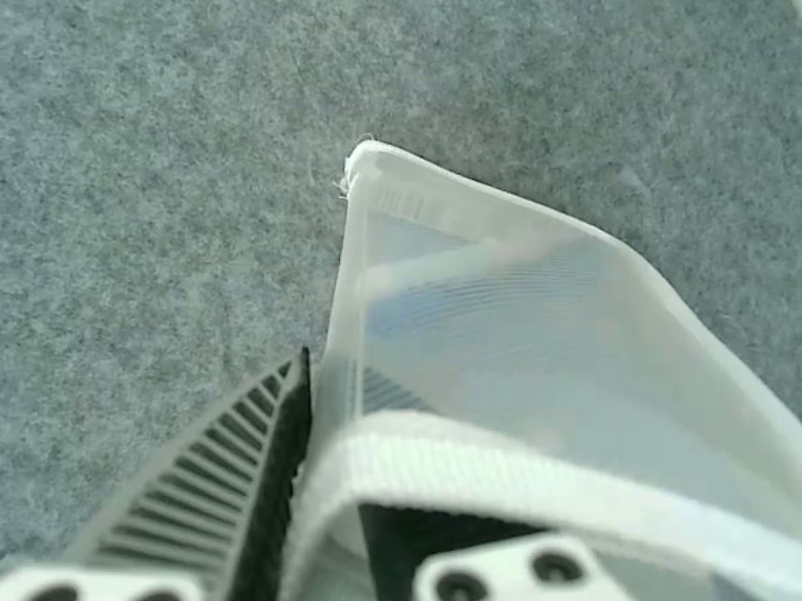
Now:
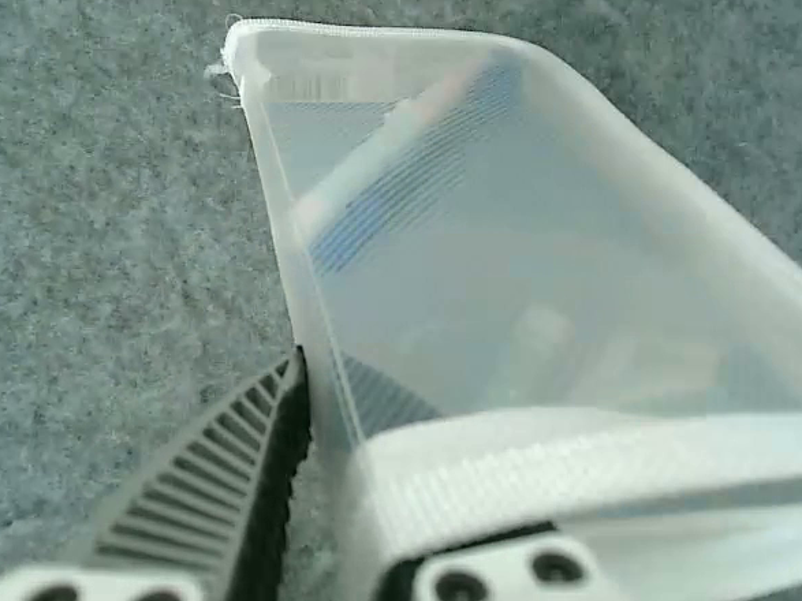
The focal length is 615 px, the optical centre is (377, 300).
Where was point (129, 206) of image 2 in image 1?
[193, 269]
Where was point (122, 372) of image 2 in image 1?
[148, 422]
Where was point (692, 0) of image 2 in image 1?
[703, 188]
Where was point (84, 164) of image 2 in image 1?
[162, 223]
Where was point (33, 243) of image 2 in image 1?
[95, 286]
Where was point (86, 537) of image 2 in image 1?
on the gripper
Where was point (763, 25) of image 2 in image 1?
[755, 219]
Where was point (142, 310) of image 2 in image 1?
[182, 367]
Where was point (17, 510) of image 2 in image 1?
[8, 543]
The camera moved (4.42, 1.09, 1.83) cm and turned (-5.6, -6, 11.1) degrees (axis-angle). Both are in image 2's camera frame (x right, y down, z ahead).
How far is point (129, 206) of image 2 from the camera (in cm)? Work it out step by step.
Same point in image 1: (193, 269)
Lens distortion: small
Corrected for the turn = (193, 269) rotated by (5.6, 6, -11.1) degrees = (252, 240)
Parallax in x = 252 − 129 = 123 px
Pixels from centre = 252 − 377 = -125 px
Depth = (focal length × move right − pixels from centre × move ahead) ÷ parallax = (615 × 4.42 − (-125) × 1.83) ÷ 123 = (2718.3 − (-228.75)) ÷ 123 = 2947.05 ÷ 123 = 24.0 cm
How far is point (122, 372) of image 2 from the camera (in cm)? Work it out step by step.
Same point in image 1: (148, 422)
Lens distortion: small
Corrected for the turn = (148, 422) rotated by (5.6, 6, -11.1) degrees = (242, 392)
Parallax in x = 242 − 122 = 120 px
Pixels from centre = 242 − 377 = -135 px
Depth = (focal length × move right − pixels from centre × move ahead) ÷ parallax = (615 × 4.42 − (-135) × 1.83) ÷ 120 = (2718.3 − (-247.05)) ÷ 120 = 2965.35 ÷ 120 = 24.7 cm
